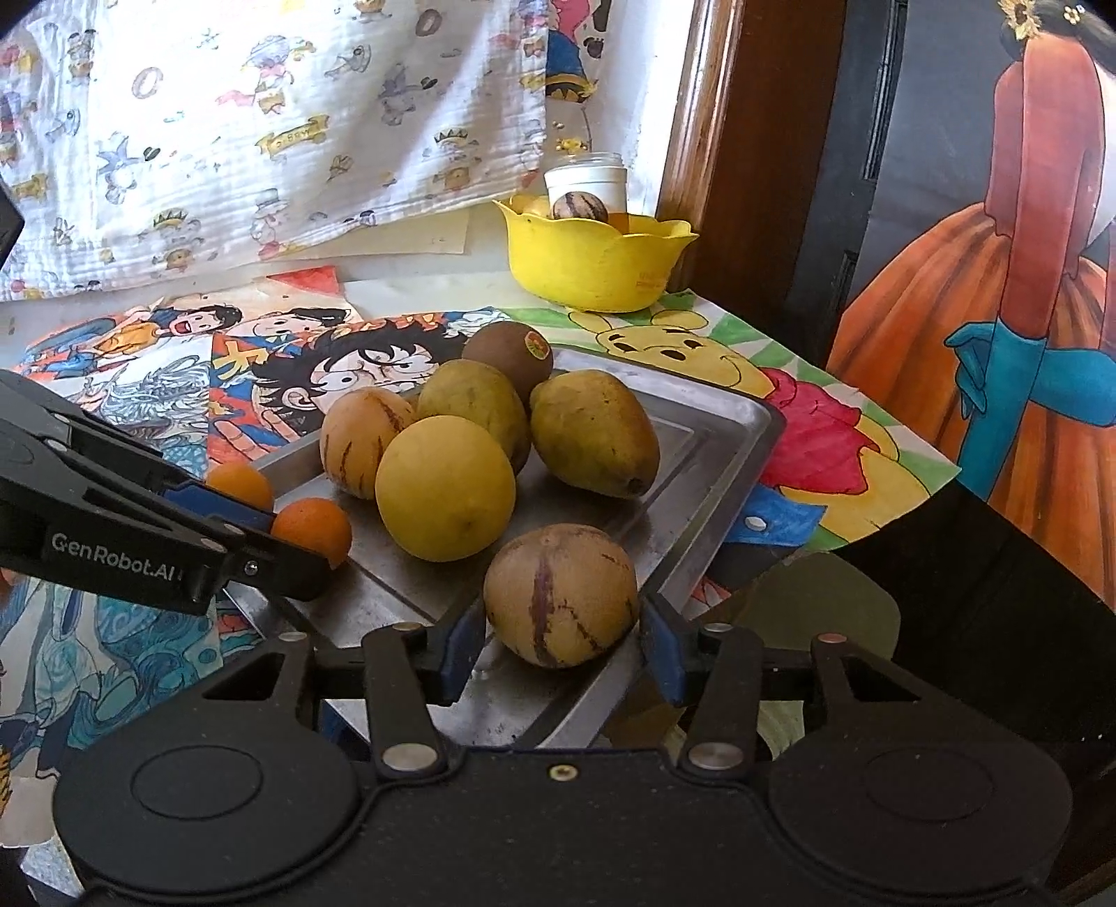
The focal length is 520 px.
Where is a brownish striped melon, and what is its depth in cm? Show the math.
Position in the image: (562, 604)
Edge pixels: (545, 526), (576, 666)
Size in pixels = √((576 - 545)² + (666 - 526)²) = 143 px
True size ≈ 4.4 cm
Distance = focal length · true size / size in pixels = 520 · 4.4 / 143 = 16.0 cm
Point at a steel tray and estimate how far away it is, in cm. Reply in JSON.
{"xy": [705, 461], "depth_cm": 28.7}
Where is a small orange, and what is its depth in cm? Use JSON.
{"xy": [312, 529], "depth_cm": 18.1}
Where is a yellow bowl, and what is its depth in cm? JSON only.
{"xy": [593, 262], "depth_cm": 45.0}
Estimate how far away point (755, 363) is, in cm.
46.5
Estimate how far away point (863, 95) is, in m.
0.48
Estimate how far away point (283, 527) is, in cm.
18.0
